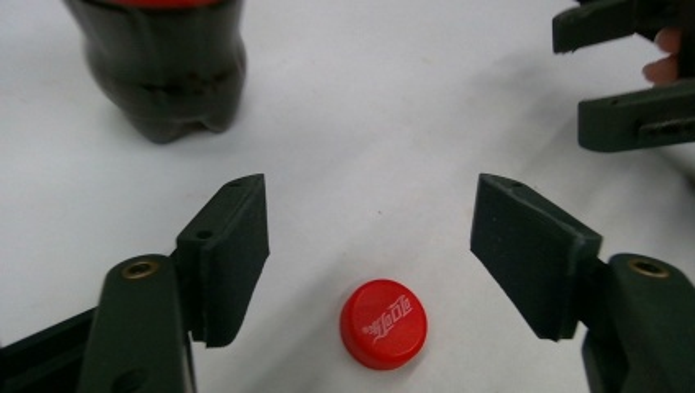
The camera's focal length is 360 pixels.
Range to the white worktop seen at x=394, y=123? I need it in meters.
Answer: 0.206 meters.
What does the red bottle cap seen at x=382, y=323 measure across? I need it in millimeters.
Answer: 30 millimeters.
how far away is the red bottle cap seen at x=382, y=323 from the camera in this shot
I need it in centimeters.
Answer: 12.6 centimeters.
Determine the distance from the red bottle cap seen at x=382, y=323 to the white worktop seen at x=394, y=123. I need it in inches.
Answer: 4.7 inches.
